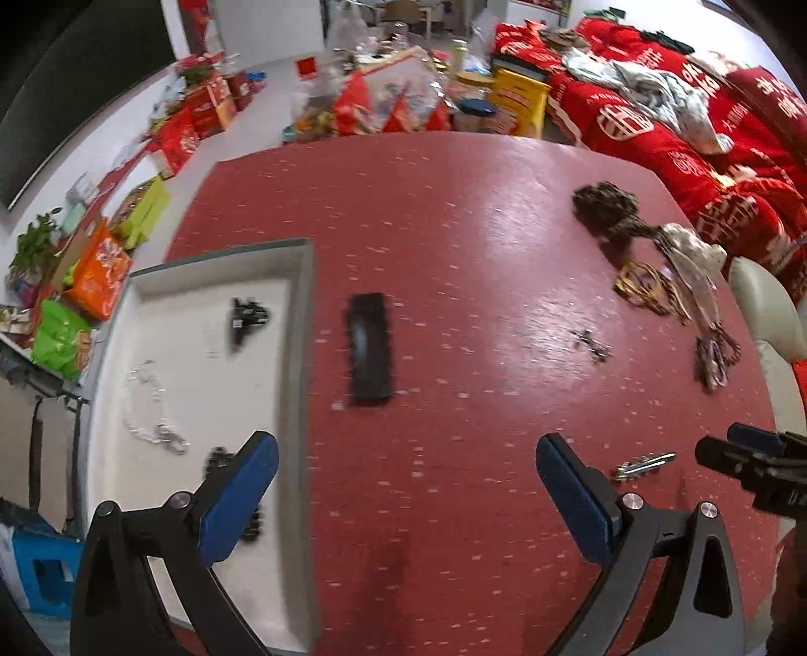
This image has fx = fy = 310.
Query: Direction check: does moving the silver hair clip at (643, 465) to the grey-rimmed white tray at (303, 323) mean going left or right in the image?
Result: left
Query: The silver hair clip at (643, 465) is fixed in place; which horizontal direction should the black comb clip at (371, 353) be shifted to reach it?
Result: right
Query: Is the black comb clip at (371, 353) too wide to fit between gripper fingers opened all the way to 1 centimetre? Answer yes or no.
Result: yes
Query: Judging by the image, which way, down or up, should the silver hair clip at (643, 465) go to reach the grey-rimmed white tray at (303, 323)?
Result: up
